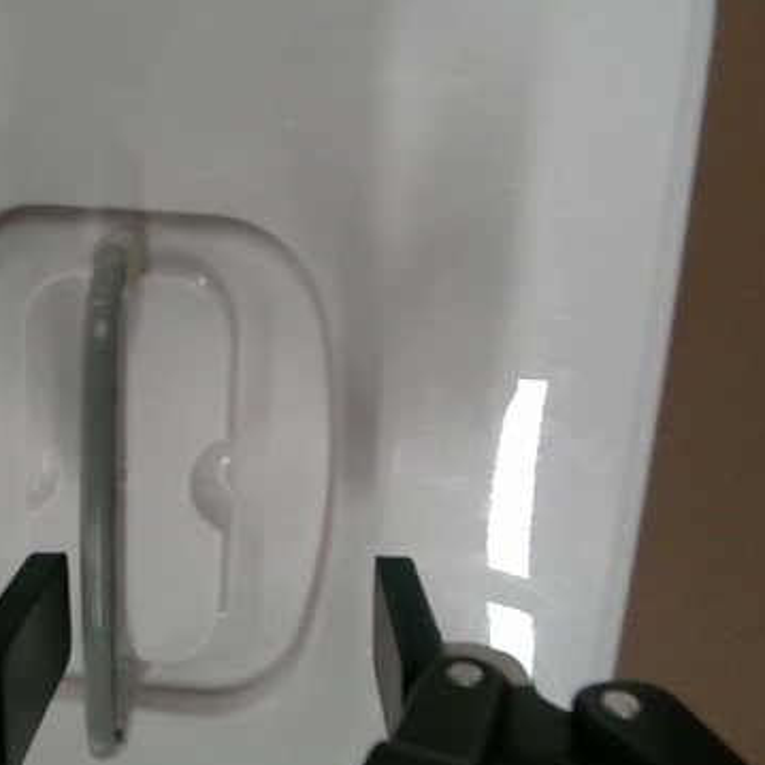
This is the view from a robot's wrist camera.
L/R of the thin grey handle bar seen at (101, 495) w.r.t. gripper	Left
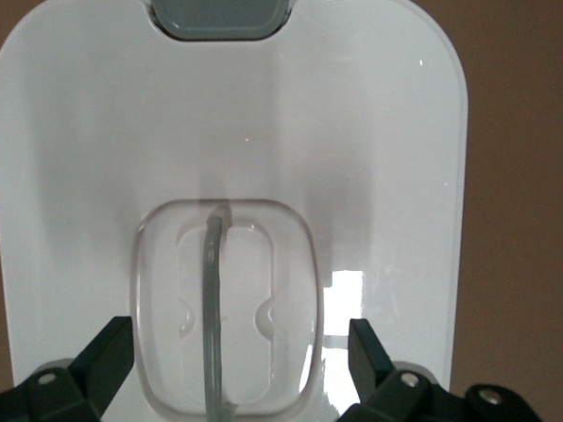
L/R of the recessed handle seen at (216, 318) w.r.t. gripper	Left
